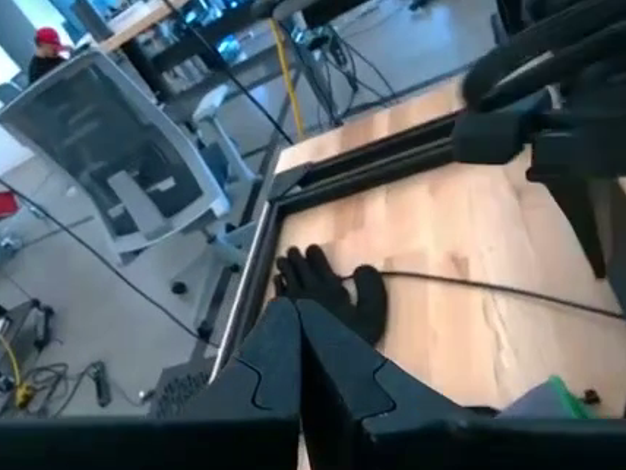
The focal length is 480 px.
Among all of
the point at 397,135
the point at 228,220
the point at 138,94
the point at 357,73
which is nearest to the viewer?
the point at 397,135

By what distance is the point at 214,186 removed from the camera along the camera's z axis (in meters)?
1.596

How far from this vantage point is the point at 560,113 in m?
0.226

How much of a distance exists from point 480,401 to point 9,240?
4.351 metres

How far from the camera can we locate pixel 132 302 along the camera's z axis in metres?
2.370

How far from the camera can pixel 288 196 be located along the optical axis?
635 millimetres

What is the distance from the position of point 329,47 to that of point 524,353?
8.634 feet

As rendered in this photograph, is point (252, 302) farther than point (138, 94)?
No

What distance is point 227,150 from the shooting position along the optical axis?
1.796m

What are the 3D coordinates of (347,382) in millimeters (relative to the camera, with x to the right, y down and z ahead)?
(5, 21, 69)

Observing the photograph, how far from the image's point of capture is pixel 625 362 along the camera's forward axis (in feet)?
1.066

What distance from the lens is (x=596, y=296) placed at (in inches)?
14.42

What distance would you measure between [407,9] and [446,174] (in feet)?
11.337

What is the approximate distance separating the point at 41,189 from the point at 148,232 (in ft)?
10.127

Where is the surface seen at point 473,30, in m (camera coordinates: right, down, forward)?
(0.904, -1.172, 2.834)

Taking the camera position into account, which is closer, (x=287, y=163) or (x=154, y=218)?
(x=287, y=163)

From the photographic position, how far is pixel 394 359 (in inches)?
15.85

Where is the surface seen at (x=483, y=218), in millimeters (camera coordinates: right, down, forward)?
(160, -15, 473)

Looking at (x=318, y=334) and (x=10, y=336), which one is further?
(x=10, y=336)

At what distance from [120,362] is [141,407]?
1.156 ft

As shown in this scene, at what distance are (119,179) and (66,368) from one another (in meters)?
1.195

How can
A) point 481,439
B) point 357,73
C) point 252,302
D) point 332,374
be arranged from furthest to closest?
1. point 357,73
2. point 252,302
3. point 332,374
4. point 481,439

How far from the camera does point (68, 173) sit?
153.6 cm
